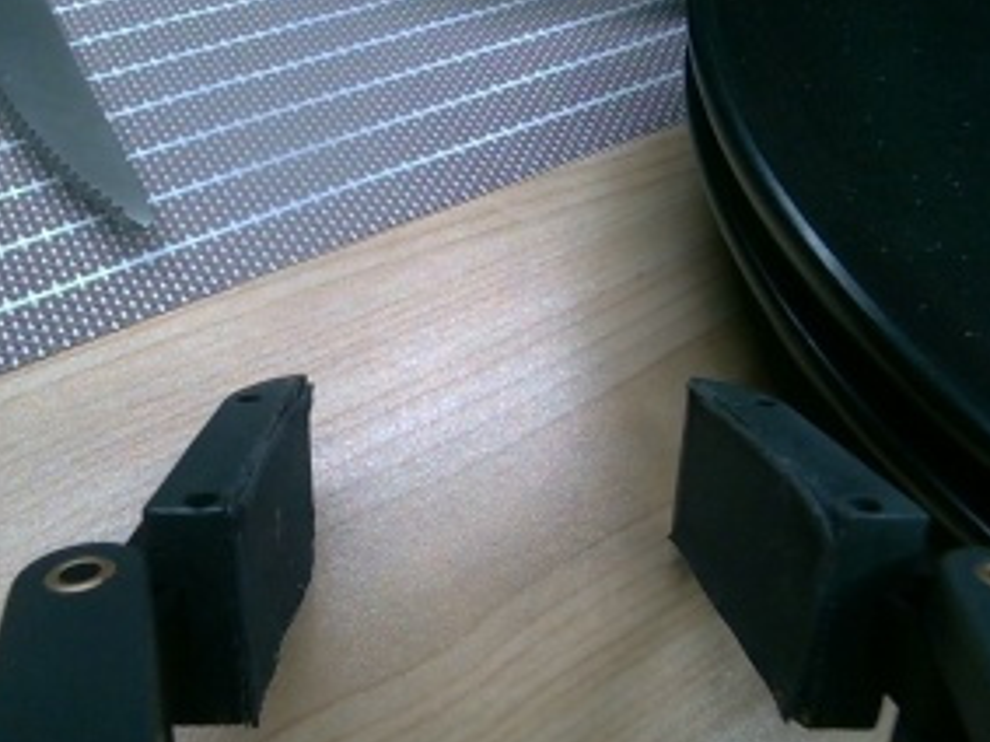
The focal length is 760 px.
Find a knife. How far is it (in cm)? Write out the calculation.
Position in the image: (40, 85)
Edges: (5, 122), (84, 77)
Span in the image = √((84 - 5)² + (122 - 77)²) = 91 px
Physical span ≈ 1.8 cm
Depth = focal length · physical span / span in the image = 760 · 1.8 / 91 = 15.0 cm
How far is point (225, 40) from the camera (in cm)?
16.3
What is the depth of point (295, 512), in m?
0.086
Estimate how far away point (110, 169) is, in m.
0.139
